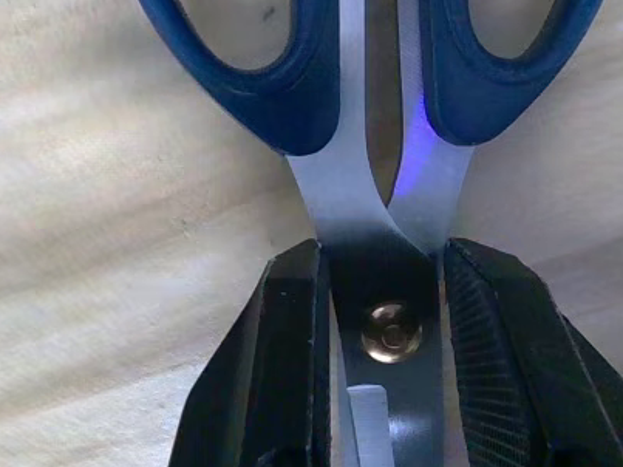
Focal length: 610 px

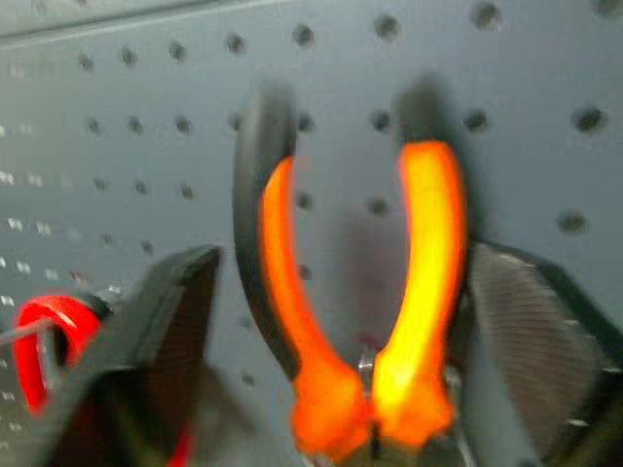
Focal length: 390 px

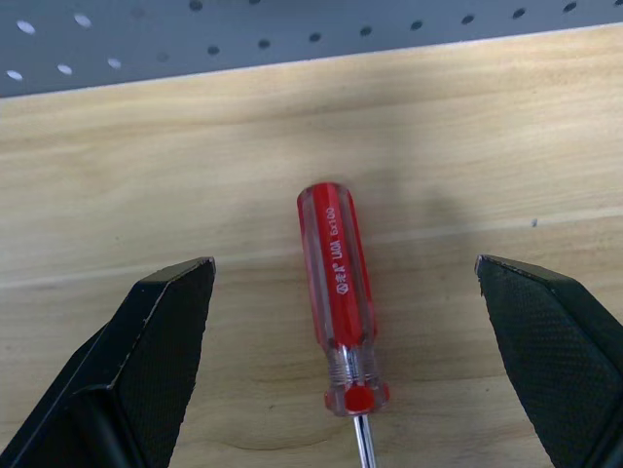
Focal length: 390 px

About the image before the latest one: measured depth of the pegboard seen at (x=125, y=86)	14.8 cm.
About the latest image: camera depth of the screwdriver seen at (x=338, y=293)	13.1 cm.
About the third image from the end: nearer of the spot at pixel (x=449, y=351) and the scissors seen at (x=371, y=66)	The scissors seen at (x=371, y=66).
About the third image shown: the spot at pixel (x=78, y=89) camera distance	19.2 cm.
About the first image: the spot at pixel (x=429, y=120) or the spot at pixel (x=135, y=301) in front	The spot at pixel (x=429, y=120).
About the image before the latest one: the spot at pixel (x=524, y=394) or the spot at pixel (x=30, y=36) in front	The spot at pixel (x=524, y=394).
